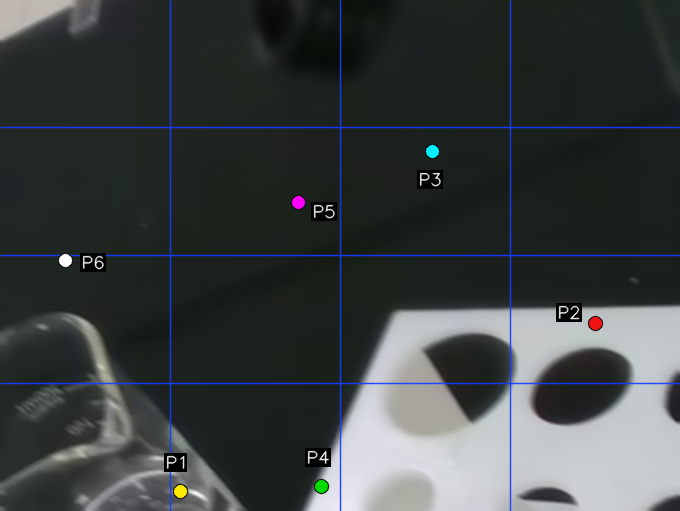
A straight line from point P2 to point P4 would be 6.9 centimetres long.
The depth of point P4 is 28.0 centimetres.
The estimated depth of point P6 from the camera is 57.6 centimetres.
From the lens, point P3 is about 50.5 centimetres away.
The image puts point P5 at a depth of 52.3 centimetres.
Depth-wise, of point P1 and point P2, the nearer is point P2.
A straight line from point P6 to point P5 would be 12.2 centimetres long.
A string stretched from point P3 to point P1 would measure 19.7 centimetres.
